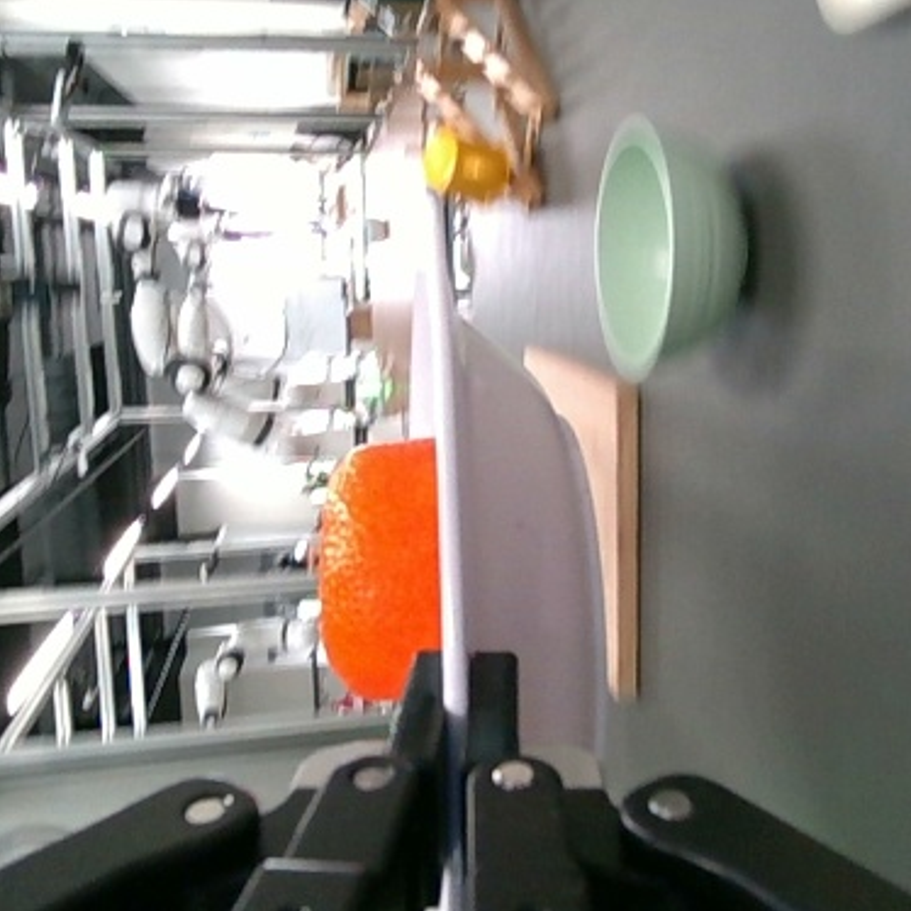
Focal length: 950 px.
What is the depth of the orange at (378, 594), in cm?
21.5
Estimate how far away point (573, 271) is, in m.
0.845
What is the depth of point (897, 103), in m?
0.366
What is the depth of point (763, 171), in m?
0.479
